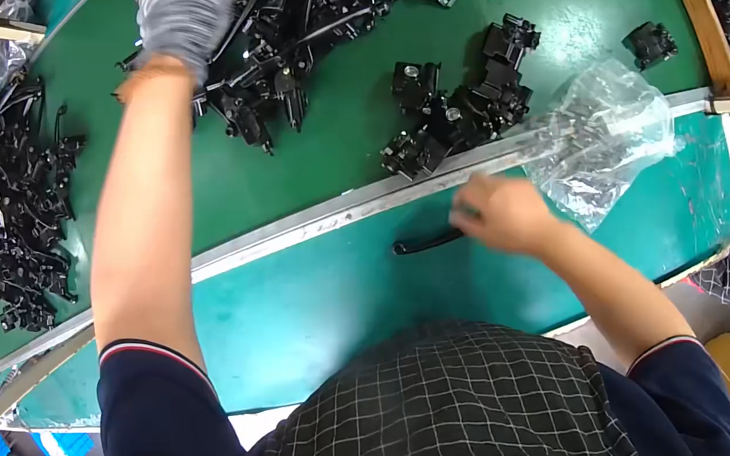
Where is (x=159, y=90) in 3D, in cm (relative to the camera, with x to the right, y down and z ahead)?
(-14.0, -9.4, 20.1)

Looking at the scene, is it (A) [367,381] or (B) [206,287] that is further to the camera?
(B) [206,287]

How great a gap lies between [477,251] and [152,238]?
40.5 centimetres

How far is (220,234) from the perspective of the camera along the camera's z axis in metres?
0.51

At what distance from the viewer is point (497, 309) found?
489 millimetres

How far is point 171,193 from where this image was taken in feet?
0.71

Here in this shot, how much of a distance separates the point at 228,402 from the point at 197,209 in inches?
14.70

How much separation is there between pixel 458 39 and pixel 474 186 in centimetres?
21.7

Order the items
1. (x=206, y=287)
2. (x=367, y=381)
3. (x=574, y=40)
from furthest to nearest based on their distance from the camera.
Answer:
(x=206, y=287), (x=574, y=40), (x=367, y=381)

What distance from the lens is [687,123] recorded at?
0.39 meters

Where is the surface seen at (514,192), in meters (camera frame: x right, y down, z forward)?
(0.155, -0.039, 0.351)

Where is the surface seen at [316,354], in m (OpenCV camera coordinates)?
(-0.081, 0.201, 0.545)

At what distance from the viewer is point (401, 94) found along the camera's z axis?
0.42m

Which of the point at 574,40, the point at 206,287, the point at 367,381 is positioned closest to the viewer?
the point at 367,381

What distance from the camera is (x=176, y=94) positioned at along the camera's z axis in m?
0.21

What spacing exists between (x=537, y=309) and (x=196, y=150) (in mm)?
556

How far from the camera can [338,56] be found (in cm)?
45.2

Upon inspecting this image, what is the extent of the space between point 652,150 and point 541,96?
17.0 centimetres

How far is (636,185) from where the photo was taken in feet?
1.41

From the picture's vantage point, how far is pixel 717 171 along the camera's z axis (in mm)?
403

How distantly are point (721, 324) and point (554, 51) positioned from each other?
2003 mm
